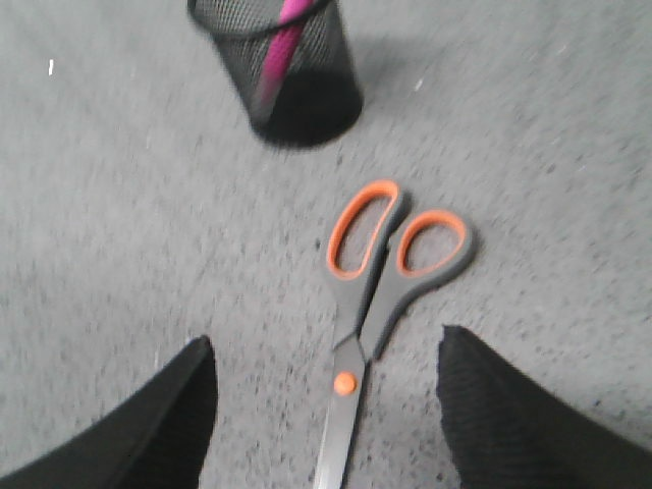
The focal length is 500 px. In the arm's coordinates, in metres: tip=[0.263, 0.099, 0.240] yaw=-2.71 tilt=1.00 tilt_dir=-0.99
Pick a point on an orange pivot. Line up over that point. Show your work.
Orange pivot: pixel (344, 384)
Going straight down, the gripper lands at: (402, 470)
Offset right in the image ≈ -0.022 m
Offset up in the image ≈ 0.036 m
Image right, in the arm's axes = (cos(yaw), sin(yaw)) = (cos(-2.71), sin(-2.71)) = (-0.908, -0.418)
Image up, in the arm's axes = (-sin(yaw), cos(yaw)) = (0.418, -0.908)
Move = offset right * image right + offset up * image up = -0.022 * (-0.908, -0.418) + 0.036 * (0.418, -0.908) = (0.035, -0.023) m
Target = tip + move = (0.263, 0.099) + (0.035, -0.023) = (0.298, 0.076) m
Distance to move = sqrt(0.035^2 + (-0.023)^2) = 0.042 m
Lined up already (within 0.02 m)? 0.042 >= 0.02, so no
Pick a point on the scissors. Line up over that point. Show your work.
Scissors: pixel (374, 292)
Going straight down, the gripper lands at: (402, 470)
Offset right in the image ≈ -0.004 m
Offset up in the image ≈ 0.082 m
Image right, in the arm's axes = (cos(yaw), sin(yaw)) = (cos(-2.71), sin(-2.71)) = (-0.908, -0.418)
Image up, in the arm's axes = (-sin(yaw), cos(yaw)) = (0.418, -0.908)
Move = offset right * image right + offset up * image up = -0.004 * (-0.908, -0.418) + 0.082 * (0.418, -0.908) = (0.038, -0.073) m
Target = tip + move = (0.263, 0.099) + (0.038, -0.073) = (0.301, 0.026) m
Distance to move = sqrt(0.038^2 + (-0.073)^2) = 0.082 m
Lined up already (within 0.02 m)? 0.082 >= 0.02, so no
